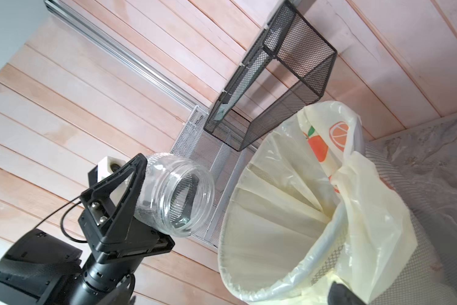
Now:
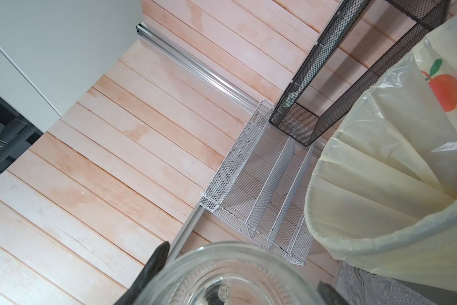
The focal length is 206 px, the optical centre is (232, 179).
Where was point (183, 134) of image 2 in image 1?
[117, 135]
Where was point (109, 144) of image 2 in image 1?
[28, 150]
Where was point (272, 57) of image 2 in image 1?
[205, 62]
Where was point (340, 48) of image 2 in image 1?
[264, 68]
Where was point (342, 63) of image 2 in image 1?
[267, 78]
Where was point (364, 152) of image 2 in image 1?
[269, 182]
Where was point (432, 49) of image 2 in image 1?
[308, 119]
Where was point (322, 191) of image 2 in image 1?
[236, 216]
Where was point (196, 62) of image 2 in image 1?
[126, 52]
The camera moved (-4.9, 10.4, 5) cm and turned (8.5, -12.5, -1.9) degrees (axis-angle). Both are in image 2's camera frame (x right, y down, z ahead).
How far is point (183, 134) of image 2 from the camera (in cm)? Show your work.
Match in image 1: (117, 135)
Lens distortion: small
Without the rotation = (117, 135) rotated by (-8.5, 12.5, 1.9) degrees = (173, 166)
Disparity in y = 166 − 134 = 32 px
Pixels from centre = 166 − 179 = -13 px
Depth = (focal length × move down − pixels from centre × move ahead) ÷ disparity = (206 × 10.4 − (-13) × 5) ÷ 32 = (2142.4 − (-65)) ÷ 32 = 2207.4 ÷ 32 = 69.0 cm
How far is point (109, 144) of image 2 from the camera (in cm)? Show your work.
Match in image 1: (28, 150)
Lens distortion: small
Without the rotation = (28, 150) rotated by (-8.5, 12.5, 1.9) degrees = (104, 178)
Disparity in y = 178 − 144 = 34 px
Pixels from centre = 178 − 179 = -1 px
Depth = (focal length × move down − pixels from centre × move ahead) ÷ disparity = (206 × 10.4 − (-1) × 5) ÷ 34 = (2142.4 − (-5)) ÷ 34 = 2147.4 ÷ 34 = 63.2 cm
